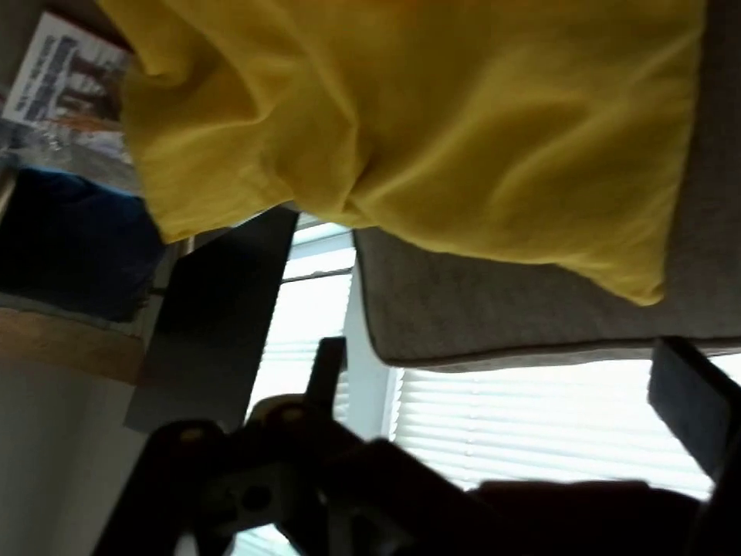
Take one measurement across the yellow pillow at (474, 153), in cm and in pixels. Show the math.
Physical size ≈ 34.7 cm
Edges: (129, 153), (688, 153)
Size in the image = 688 − 129 = 559 px
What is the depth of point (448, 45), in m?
0.276
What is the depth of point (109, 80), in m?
0.453
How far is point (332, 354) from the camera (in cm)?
14.4
